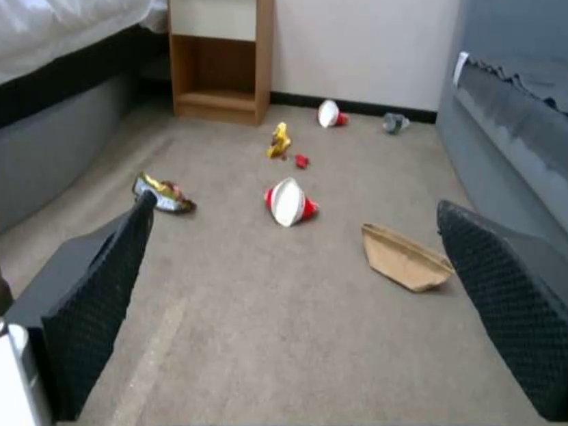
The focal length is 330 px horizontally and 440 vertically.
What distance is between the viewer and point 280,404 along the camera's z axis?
0.519 metres

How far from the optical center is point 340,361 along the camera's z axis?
0.586 metres

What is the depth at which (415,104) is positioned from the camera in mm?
1586

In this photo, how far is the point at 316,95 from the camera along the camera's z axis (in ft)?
5.389

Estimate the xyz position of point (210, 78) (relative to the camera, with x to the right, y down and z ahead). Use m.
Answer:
(-0.362, -0.491, 1.612)

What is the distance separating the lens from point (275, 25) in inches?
61.01

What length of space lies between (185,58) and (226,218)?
2.703ft

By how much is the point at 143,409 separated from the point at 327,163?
34.38 inches

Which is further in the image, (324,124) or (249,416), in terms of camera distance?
(324,124)

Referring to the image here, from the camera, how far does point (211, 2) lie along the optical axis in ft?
4.111

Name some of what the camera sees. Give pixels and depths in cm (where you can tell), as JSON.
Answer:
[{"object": "flattened brown paper bag", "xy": [404, 258], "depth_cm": 76.2}, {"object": "crumpled snack wrapper", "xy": [163, 194]}, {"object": "wooden nightstand", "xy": [221, 45]}, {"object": "red-and-white paper cup", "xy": [289, 202], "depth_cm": 90.2}, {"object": "yellow scrap", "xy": [279, 140], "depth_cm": 126.5}]

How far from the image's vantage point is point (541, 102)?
704 mm

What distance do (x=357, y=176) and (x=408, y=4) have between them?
699 millimetres

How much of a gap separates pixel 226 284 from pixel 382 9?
1211mm

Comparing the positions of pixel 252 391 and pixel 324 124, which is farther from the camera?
pixel 324 124

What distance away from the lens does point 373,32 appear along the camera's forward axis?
1499mm

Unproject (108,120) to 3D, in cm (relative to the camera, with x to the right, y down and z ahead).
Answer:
(-66.6, -26.2, 123.1)

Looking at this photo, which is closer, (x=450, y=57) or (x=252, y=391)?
(x=252, y=391)
